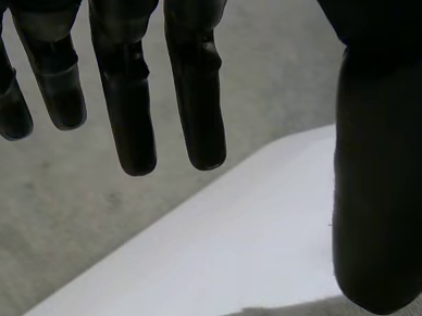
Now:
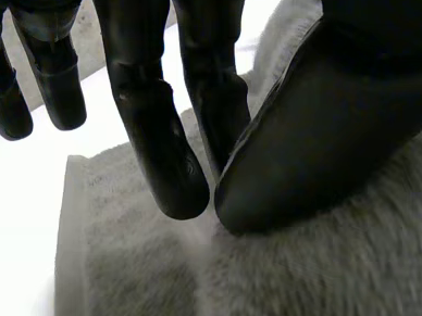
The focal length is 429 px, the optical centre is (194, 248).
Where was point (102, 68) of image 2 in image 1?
[131, 242]
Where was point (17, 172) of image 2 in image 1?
out of view
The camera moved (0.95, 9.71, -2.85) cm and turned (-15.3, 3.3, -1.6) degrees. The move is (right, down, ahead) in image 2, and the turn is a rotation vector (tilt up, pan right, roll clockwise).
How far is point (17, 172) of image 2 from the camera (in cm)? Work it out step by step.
Match in image 1: out of view, so can't triangulate
Estimated depth ≈ 42.5 cm
